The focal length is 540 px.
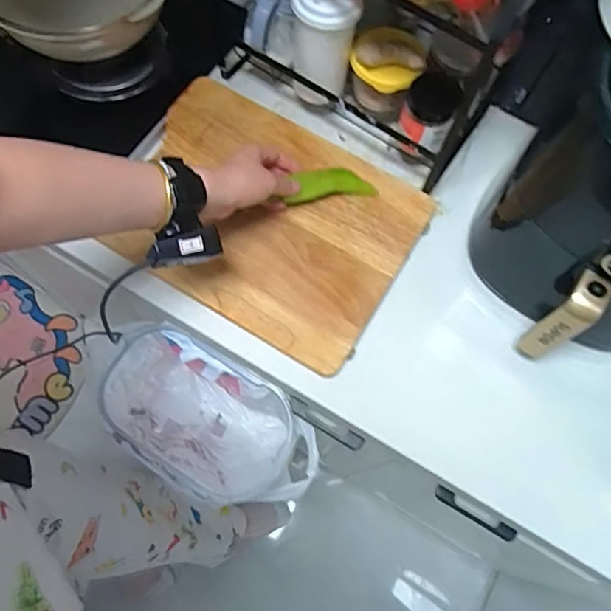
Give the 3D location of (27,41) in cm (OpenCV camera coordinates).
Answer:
(-32.8, -31.2, 63.8)

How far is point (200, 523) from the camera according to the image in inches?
42.35

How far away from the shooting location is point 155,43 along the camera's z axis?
0.774 m

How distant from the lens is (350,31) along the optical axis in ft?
2.089

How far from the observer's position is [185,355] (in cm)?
72.8

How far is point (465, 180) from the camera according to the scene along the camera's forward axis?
0.747 meters

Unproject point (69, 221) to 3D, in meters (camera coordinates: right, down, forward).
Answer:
(-0.190, -0.068, 0.435)

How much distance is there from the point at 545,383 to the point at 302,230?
360mm

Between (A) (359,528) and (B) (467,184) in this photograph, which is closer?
(B) (467,184)

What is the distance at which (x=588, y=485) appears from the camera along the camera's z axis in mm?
626

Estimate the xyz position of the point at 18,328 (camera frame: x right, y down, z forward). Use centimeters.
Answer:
(-78.4, 6.3, 147.3)

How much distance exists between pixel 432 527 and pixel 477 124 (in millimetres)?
972

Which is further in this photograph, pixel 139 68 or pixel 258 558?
pixel 258 558

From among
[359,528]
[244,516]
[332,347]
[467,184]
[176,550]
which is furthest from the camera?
[359,528]

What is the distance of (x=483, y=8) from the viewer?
19.13 inches

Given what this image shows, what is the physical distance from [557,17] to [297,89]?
0.321m

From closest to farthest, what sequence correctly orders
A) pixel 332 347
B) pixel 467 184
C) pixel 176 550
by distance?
1. pixel 332 347
2. pixel 467 184
3. pixel 176 550

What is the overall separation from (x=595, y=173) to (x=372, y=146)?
32.4 cm

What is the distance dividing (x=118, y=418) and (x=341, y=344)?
329 mm

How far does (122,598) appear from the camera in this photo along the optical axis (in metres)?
1.249

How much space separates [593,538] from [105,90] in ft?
2.755

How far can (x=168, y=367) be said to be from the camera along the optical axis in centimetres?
89.4
